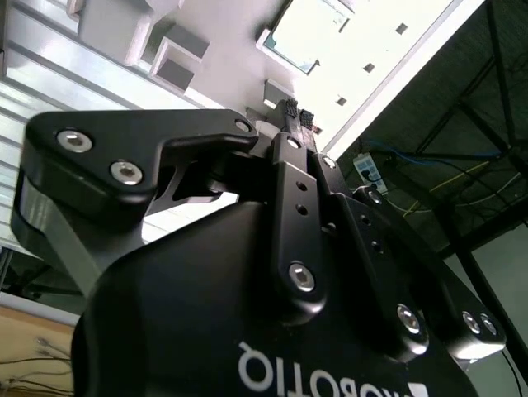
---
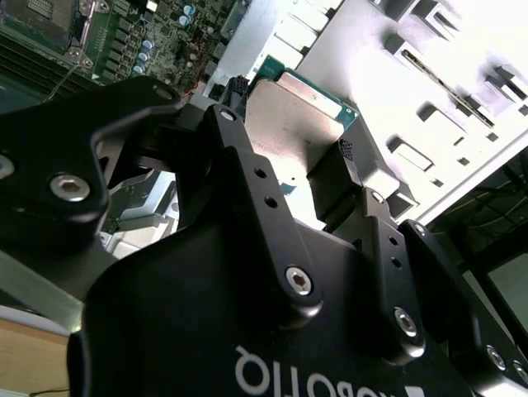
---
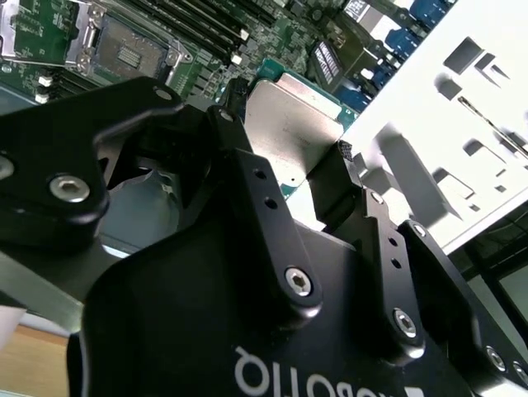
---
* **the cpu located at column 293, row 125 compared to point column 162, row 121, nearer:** Point column 162, row 121.
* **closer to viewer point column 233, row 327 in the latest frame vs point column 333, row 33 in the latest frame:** Point column 233, row 327 in the latest frame.
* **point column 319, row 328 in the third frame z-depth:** 7.2 centimetres.
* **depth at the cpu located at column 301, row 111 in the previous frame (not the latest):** 15.1 centimetres.
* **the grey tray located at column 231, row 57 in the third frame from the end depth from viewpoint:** 29.8 centimetres.
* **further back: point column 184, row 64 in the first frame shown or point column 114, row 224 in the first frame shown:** Point column 184, row 64 in the first frame shown.
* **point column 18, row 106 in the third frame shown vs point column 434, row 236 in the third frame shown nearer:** Point column 434, row 236 in the third frame shown.
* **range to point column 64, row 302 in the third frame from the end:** 198.8 centimetres.
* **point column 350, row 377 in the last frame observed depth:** 6.7 centimetres.
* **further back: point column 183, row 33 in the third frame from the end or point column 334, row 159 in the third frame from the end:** Point column 334, row 159 in the third frame from the end.
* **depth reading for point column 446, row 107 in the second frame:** 35.4 centimetres.
